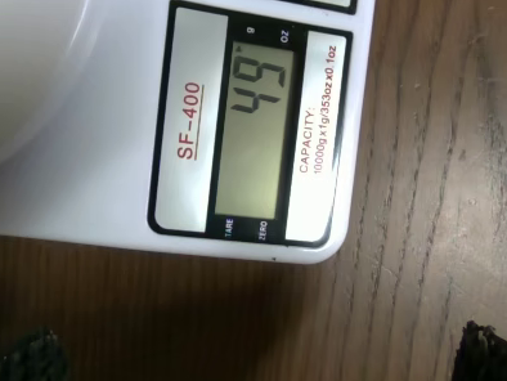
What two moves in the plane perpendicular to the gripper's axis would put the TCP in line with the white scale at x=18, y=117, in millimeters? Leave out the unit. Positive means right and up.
[-63, 46]

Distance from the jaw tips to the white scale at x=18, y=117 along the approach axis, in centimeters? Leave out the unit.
3.6

